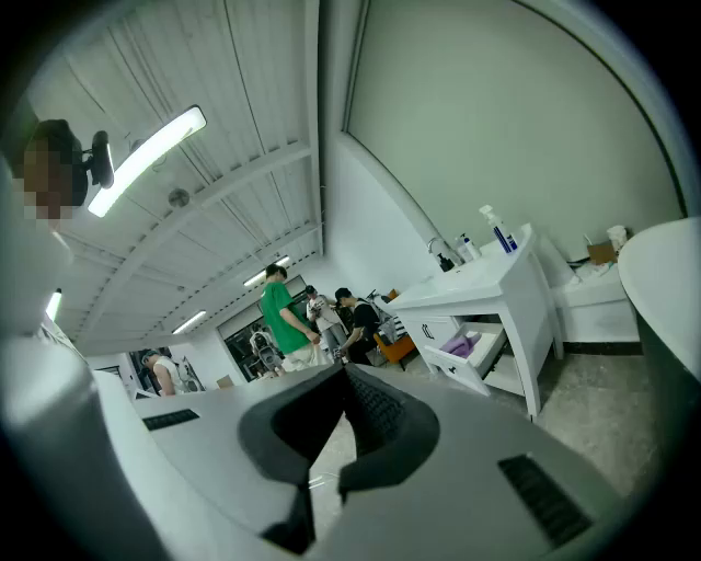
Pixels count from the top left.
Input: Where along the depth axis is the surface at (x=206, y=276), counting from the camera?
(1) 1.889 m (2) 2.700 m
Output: (2)
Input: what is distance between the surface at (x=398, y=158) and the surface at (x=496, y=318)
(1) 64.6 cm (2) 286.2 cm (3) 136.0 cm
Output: (3)
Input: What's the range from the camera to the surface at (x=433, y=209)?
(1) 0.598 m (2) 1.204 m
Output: (2)
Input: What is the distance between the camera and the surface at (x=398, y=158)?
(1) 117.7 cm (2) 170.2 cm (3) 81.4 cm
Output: (1)
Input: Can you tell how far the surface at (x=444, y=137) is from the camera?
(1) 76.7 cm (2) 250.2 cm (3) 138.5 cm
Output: (1)
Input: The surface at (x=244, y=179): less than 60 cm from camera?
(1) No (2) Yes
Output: (1)
